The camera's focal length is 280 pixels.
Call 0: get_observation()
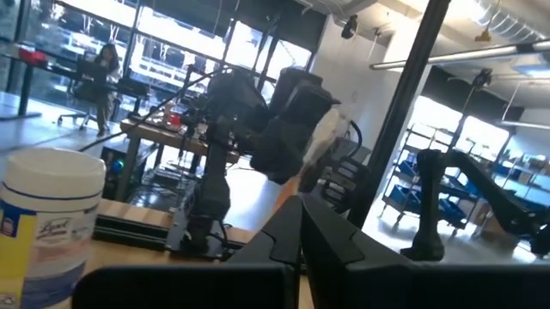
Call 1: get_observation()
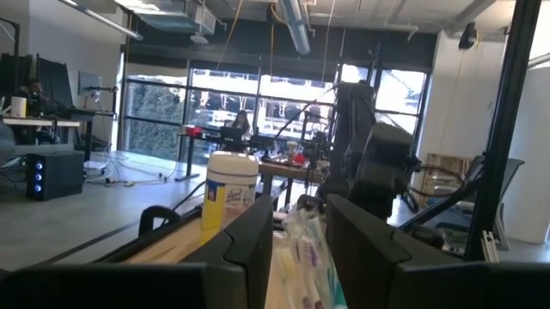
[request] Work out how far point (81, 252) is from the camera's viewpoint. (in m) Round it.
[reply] approx. 2.1 m
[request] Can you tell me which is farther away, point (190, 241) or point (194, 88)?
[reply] point (194, 88)
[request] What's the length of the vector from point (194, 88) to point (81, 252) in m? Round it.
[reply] approx. 3.5 m
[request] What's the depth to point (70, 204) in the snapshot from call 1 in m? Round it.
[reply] approx. 2.9 m
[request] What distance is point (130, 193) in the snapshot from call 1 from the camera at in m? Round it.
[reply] approx. 3.6 m
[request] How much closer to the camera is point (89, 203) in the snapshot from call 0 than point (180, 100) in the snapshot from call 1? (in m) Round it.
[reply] 4.6 m
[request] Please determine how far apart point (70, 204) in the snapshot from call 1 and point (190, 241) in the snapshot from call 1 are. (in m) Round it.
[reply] approx. 3.0 m
